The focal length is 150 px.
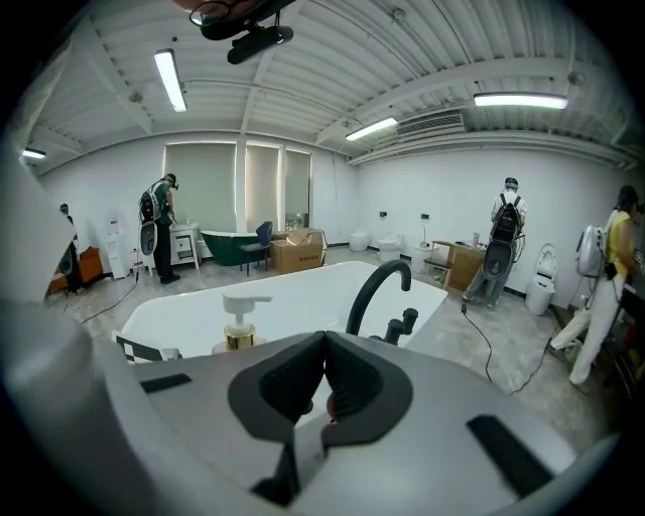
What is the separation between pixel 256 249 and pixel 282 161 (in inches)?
100.35

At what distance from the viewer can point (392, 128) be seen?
2577mm

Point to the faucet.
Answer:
(367, 289)

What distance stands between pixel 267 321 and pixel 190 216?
348.8 cm

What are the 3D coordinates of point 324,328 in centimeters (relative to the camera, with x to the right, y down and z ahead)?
(-0.5, 54.0, 110.3)

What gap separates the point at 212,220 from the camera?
2.995 metres

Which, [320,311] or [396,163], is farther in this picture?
[396,163]

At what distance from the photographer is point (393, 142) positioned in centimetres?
291.0

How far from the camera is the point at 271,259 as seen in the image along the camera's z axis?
2.848 metres

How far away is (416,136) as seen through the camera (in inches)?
90.34

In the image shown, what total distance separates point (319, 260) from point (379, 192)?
110.55 inches

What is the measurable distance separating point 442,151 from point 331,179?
300.4cm

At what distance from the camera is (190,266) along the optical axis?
8.527 feet

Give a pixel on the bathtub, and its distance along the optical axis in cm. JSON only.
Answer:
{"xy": [293, 293], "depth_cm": 98.7}

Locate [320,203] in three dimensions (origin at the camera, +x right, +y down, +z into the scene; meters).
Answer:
(-0.108, -1.609, 4.315)

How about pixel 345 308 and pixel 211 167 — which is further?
pixel 211 167

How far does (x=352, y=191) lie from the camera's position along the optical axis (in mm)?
4659

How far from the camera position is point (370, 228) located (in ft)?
14.848
